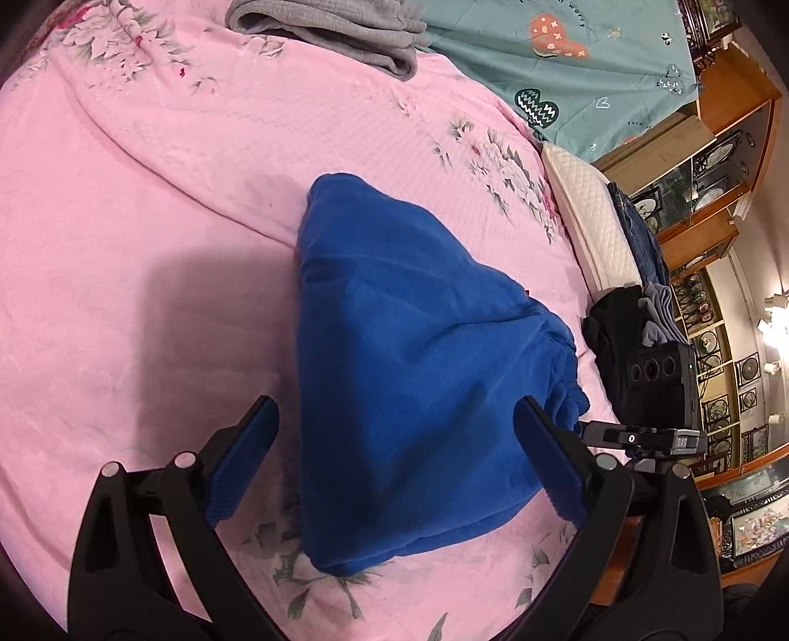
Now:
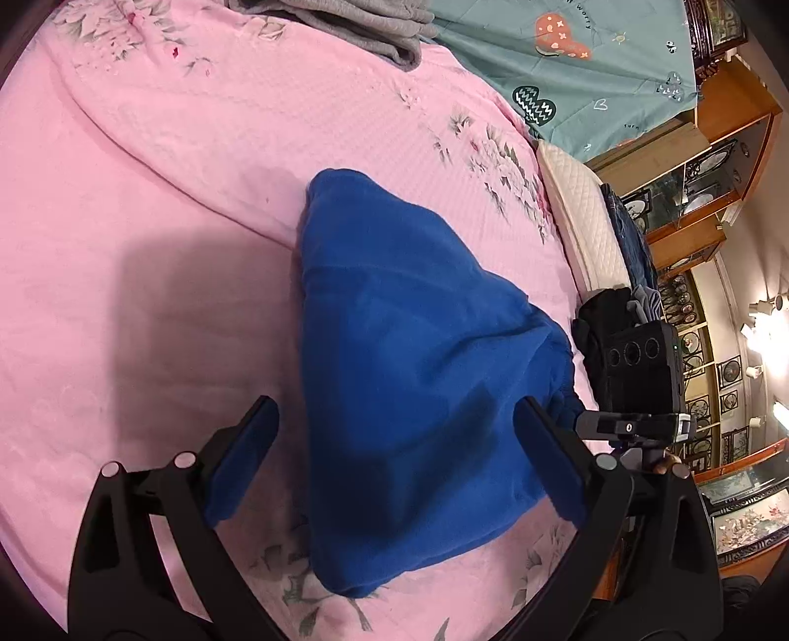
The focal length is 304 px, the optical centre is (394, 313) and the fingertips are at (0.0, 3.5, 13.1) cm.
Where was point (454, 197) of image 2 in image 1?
[455, 199]
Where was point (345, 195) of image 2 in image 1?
[340, 196]
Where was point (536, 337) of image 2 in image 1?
[530, 325]
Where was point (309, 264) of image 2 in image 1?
[305, 258]
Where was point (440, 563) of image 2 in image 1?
[436, 552]
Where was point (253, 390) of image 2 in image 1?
[256, 374]
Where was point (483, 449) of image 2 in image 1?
[475, 433]
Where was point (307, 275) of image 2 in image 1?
[304, 269]
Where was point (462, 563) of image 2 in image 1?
[462, 557]
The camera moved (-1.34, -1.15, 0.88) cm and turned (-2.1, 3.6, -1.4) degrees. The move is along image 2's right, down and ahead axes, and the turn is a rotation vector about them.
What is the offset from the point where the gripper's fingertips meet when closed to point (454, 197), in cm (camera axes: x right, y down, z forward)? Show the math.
Match in image 1: (455, 199)
Lens distortion: small
With the camera's turn undone = (455, 199) rotated by (2.1, -3.6, 1.4) degrees = (439, 189)
Disparity in x = 439 - 454 = -15 px
Pixels from centre = 439 - 394 = 45 px
Depth = (focal length * move right - pixels from centre * move ahead) / disparity = (304 * (-1.34) - 45 * 0.88) / (-15) = (-407.36 - 39.6) / (-15) = -446.96 / (-15) = 29.8 cm
Right of the camera ≈ 6.3 cm
Down from the camera ≈ -12.1 cm
Offset = (right, down, depth) - fingertips = (6.3, -12.1, 29.8) - (0.0, 3.5, 13.1) = (6.3, -15.6, 16.7) cm
If I closed now, would that point be between the fingertips? no
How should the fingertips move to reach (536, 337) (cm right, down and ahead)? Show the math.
Match in image 1: (530, 325)
Lens distortion: too large to triangulate
Depth by eye ≈ 15.4 cm
Right of the camera ≈ 7.8 cm
Down from the camera ≈ 1.4 cm
Offset = (right, down, depth) - fingertips = (7.8, 1.4, 15.4) - (0.0, 3.5, 13.1) = (7.8, -2.1, 2.3) cm
If I closed now, would that point be between the fingertips? no
